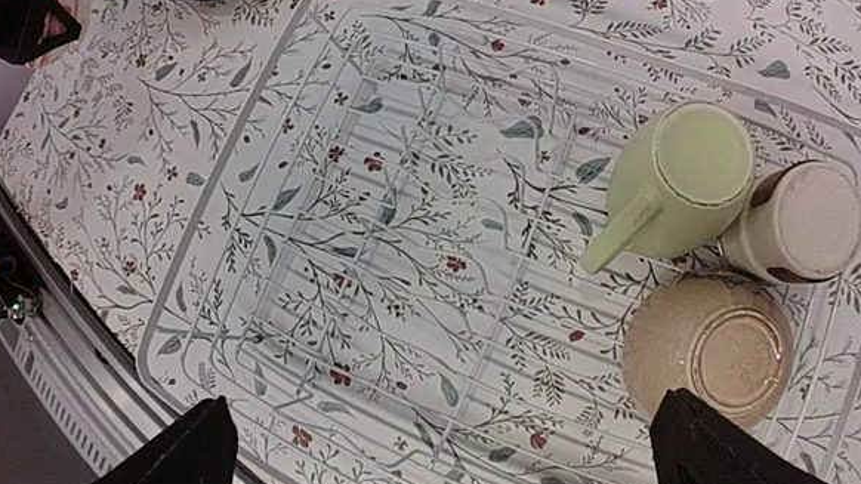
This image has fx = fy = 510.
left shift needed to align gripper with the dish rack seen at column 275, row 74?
yes
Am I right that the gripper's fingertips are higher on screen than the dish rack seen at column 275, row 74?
no
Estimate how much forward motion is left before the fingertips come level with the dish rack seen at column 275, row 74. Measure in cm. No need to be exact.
38 centimetres
